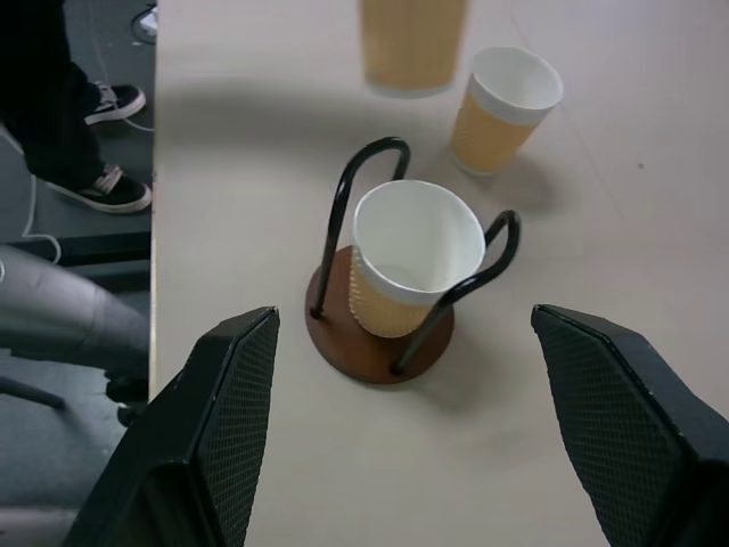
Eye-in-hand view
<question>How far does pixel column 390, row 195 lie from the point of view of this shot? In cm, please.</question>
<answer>About 25.1 cm</answer>
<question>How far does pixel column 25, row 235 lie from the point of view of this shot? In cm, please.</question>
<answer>About 106.8 cm</answer>
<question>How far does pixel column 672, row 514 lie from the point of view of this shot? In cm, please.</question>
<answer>About 6.1 cm</answer>
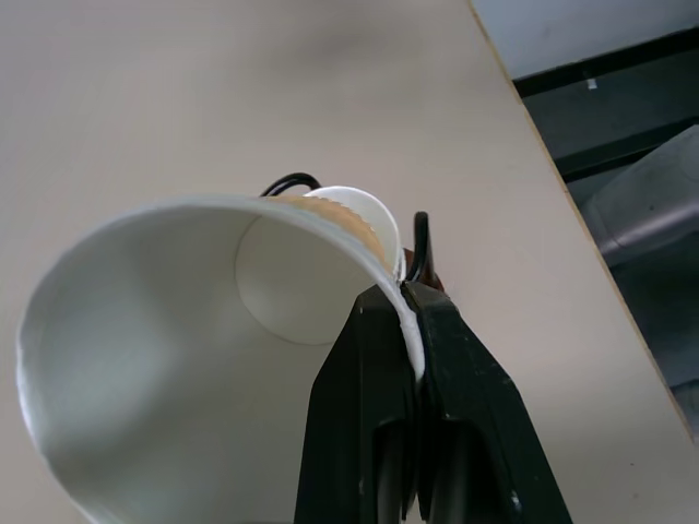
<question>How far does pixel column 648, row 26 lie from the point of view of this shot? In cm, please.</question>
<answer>About 102.5 cm</answer>
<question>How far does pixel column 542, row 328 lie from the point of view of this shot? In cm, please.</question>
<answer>About 26.9 cm</answer>
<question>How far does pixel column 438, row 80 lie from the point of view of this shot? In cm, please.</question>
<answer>About 35.0 cm</answer>
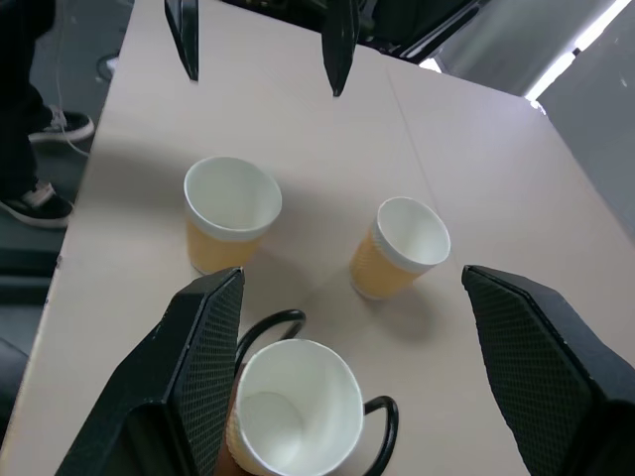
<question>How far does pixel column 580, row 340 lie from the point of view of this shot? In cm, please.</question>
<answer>About 6.6 cm</answer>
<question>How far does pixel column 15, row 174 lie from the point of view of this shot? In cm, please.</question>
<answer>About 96.3 cm</answer>
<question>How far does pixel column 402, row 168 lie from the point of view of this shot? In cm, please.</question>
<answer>About 51.5 cm</answer>
